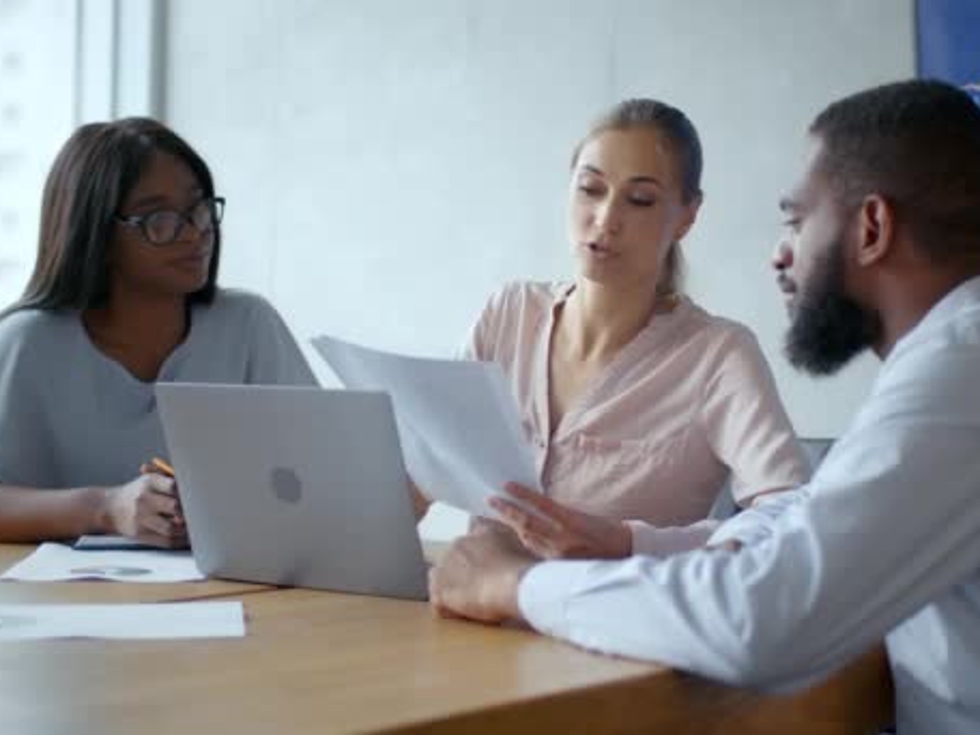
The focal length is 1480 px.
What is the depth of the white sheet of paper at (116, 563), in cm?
179.0
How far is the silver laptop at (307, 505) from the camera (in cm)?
164.6
